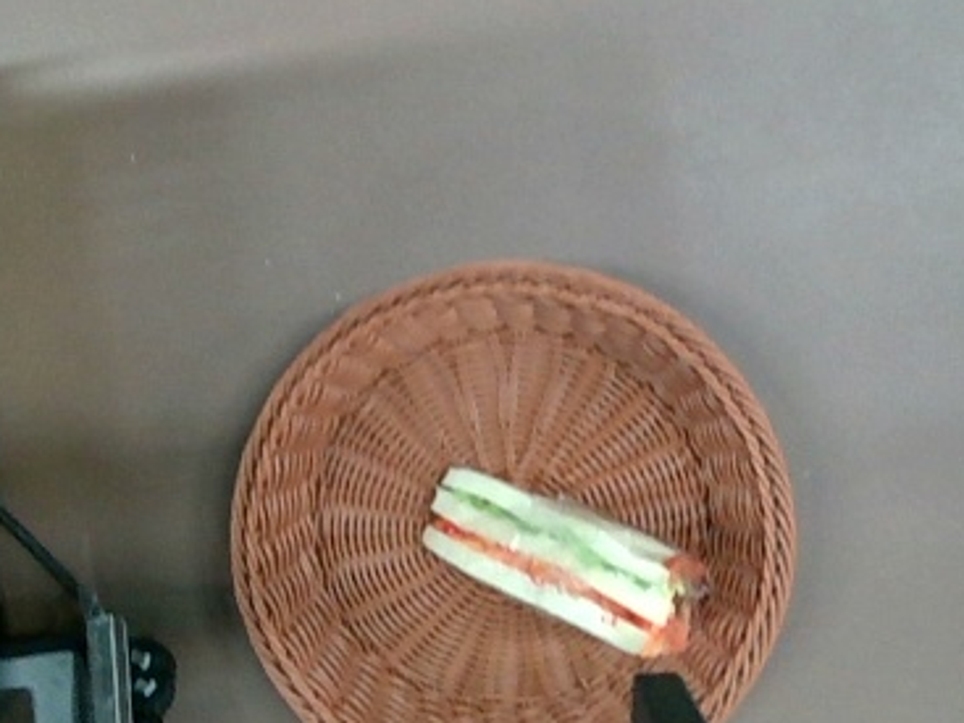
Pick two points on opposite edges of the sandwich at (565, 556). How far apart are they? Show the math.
Physical size ≈ 5.8 cm
Edge pixels: (539, 611), (588, 510)
Size in pixels = √((588 − 539)² + (611 − 510)²) = 112 px
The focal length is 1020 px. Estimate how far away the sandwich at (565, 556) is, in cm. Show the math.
Distance from the camera = focal length × physical size / size in pixels = 1020 × 5.8 / 112 = 52.8 cm
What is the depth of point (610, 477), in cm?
56.1
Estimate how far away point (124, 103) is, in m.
0.56
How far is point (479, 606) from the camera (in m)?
0.57
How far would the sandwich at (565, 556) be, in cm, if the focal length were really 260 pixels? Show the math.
Distance from the camera = focal length × physical size / size in pixels = 260 × 5.8 / 112 = 13.5 cm
